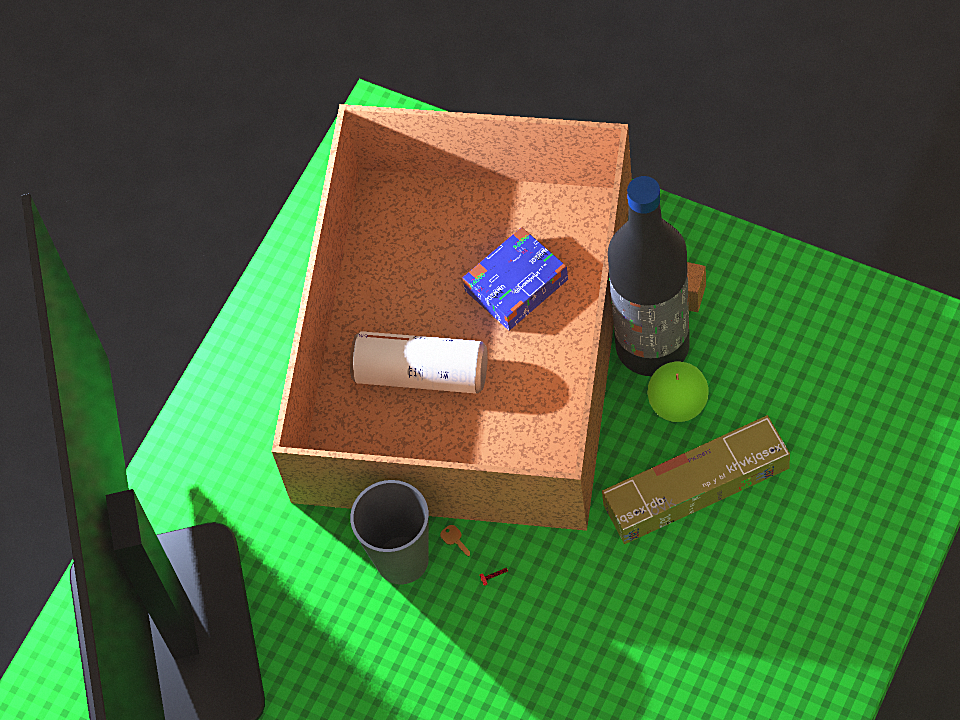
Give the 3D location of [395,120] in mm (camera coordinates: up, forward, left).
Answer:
(248, 2581, 88)

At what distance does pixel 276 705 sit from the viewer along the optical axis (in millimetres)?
2408

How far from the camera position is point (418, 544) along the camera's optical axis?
2.372 m

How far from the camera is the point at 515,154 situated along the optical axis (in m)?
2.608

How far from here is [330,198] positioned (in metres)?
2.544

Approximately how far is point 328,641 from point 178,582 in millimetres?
160

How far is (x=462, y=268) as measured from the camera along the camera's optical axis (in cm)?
261.1

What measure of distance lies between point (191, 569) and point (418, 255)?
0.416 m

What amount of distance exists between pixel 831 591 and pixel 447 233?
563 millimetres

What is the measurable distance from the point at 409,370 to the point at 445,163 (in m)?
0.259

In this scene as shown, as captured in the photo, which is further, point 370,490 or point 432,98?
point 432,98

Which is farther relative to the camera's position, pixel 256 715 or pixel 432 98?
pixel 432 98

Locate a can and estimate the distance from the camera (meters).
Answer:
[418,362], 2.508 meters

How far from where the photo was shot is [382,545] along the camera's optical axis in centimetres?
246.9

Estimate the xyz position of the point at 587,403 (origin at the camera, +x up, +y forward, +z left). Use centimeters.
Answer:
(-4.2, 239.5, -10.3)

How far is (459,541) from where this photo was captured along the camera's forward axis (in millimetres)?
2468

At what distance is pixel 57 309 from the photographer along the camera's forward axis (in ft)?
7.193

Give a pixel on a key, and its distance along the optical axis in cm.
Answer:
(454, 538), 247.0 cm
